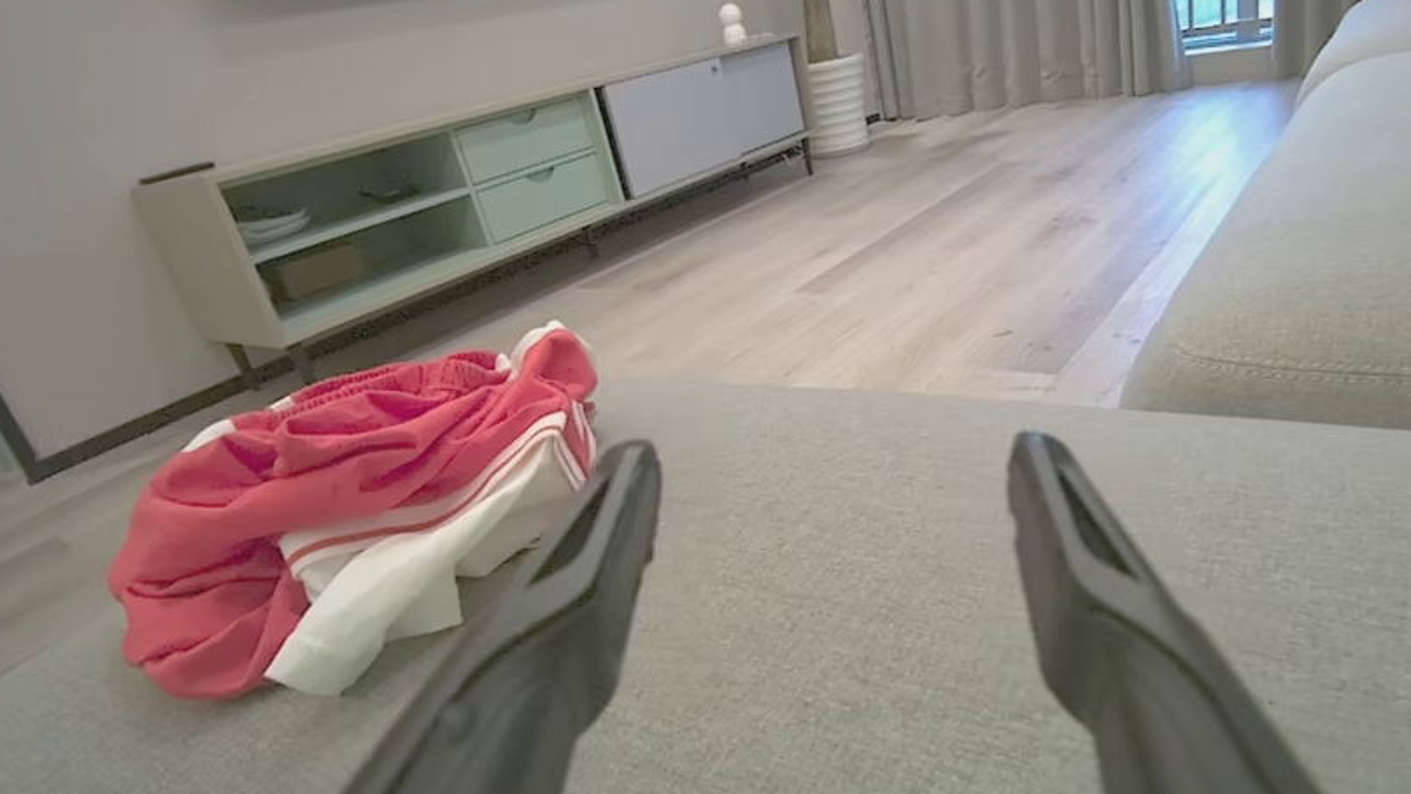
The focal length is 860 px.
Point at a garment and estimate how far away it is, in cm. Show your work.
Position in the image: (365, 489)
Edges: (129, 616), (591, 433)
Apparent span = sqrt((591 - 129)**2 + (616 - 433)**2) = 497 px
Real span ~ 19.9 cm
Distance = focal length * real span / apparent span = 860 * 19.9 / 497 = 34.4 cm
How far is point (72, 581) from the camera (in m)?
1.331
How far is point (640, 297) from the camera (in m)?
2.152
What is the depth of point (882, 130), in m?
3.867
